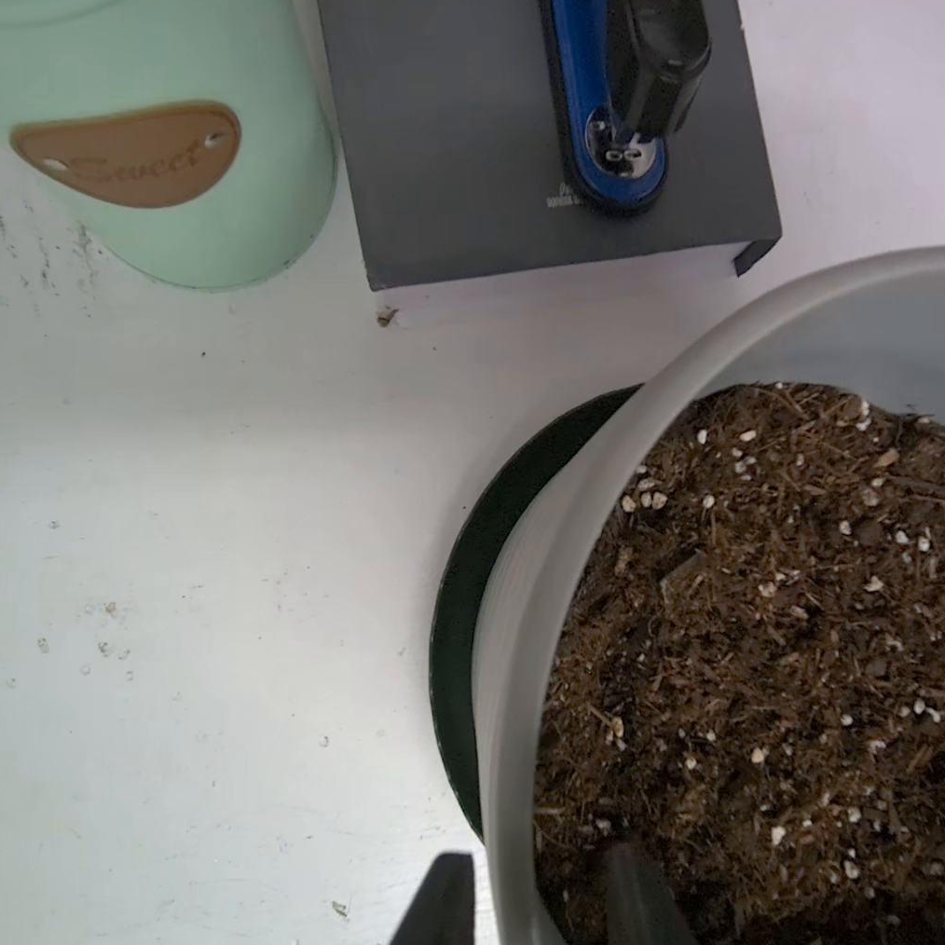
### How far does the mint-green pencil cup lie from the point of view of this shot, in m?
0.157 m

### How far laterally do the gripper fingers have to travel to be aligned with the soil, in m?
right 0.082 m

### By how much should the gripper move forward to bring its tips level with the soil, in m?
0.087 m

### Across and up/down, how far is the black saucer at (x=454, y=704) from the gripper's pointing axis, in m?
left 0.038 m / down 0.088 m

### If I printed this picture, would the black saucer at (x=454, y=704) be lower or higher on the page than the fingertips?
higher

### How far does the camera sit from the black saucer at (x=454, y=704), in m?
0.257 m

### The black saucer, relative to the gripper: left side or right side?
left

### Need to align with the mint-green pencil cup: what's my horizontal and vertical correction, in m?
left 0.101 m / up 0.111 m

